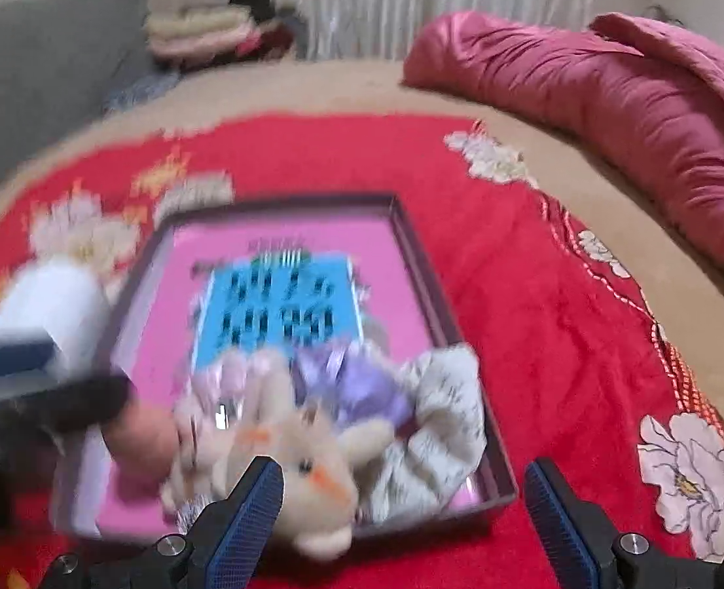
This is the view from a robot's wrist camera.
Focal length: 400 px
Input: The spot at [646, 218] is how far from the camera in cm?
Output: 46.8 cm
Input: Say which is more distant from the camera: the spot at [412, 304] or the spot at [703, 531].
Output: the spot at [412, 304]
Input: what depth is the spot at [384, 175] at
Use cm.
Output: 49.5 cm
